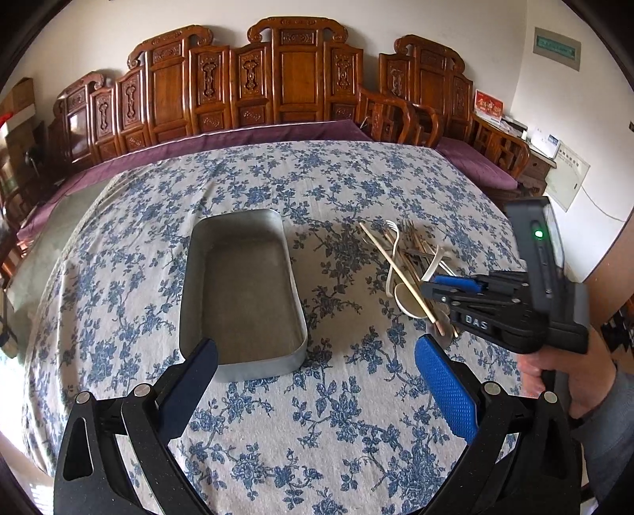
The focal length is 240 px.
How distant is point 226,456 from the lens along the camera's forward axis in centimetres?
17.1

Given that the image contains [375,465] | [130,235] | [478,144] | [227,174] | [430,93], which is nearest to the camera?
[375,465]

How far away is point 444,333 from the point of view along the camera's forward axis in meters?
0.268

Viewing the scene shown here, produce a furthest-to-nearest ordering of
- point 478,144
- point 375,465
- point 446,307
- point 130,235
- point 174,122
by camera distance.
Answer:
1. point 478,144
2. point 174,122
3. point 130,235
4. point 446,307
5. point 375,465

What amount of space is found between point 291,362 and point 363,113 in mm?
1275

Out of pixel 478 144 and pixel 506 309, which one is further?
pixel 478 144

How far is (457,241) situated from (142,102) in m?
1.549

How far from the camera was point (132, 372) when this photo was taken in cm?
21.0

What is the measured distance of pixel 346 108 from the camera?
1104 mm

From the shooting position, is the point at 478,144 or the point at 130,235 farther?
the point at 478,144

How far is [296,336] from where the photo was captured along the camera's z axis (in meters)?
0.263

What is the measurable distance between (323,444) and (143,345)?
0.773 feet

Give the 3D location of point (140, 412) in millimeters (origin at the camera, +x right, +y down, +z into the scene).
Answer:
(-57, 46, 53)

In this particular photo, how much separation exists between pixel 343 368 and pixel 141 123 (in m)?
1.504

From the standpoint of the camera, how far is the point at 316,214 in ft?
1.335

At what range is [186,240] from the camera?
0.351 m

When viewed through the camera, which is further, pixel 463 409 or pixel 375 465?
pixel 375 465

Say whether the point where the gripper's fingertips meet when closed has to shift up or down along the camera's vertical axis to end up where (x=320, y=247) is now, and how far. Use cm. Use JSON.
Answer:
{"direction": "up", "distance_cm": 6.8}

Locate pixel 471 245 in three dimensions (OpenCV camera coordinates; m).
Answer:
(0.286, -0.044, 0.384)

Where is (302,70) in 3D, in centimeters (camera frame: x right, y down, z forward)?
(-7.0, -102.6, 94.5)

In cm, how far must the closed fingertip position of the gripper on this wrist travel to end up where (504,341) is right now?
14.0

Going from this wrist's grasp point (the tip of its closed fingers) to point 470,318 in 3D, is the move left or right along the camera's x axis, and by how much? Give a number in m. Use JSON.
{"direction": "right", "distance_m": 0.124}

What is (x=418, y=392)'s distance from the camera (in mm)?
223

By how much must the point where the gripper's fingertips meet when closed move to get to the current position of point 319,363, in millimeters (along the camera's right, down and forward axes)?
(3, 64, 114)

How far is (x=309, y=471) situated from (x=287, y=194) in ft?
1.416

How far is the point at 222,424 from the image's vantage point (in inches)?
7.56

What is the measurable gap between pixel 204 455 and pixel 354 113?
144.5cm
